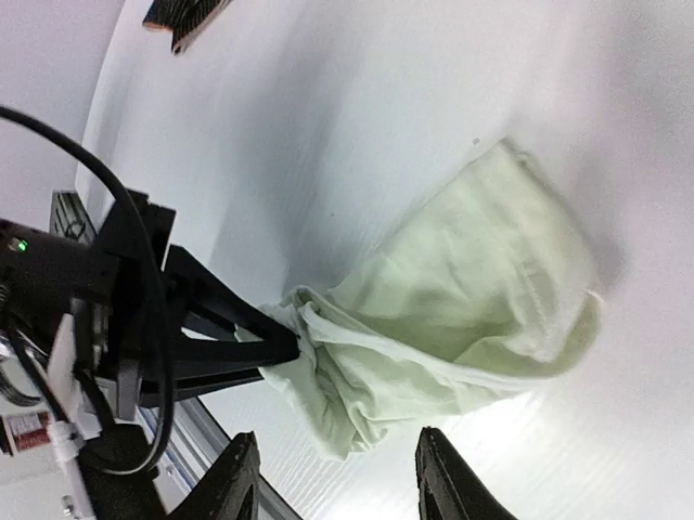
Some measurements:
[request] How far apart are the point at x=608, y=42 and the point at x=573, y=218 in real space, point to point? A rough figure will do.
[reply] 0.07 m
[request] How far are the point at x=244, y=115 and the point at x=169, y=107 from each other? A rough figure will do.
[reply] Estimated: 0.12 m.
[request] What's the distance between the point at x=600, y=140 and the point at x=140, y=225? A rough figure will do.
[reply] Around 0.17 m, point to point.
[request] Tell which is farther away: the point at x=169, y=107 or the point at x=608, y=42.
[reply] Farther: the point at x=169, y=107
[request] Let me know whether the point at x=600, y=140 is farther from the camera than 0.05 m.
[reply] Yes.
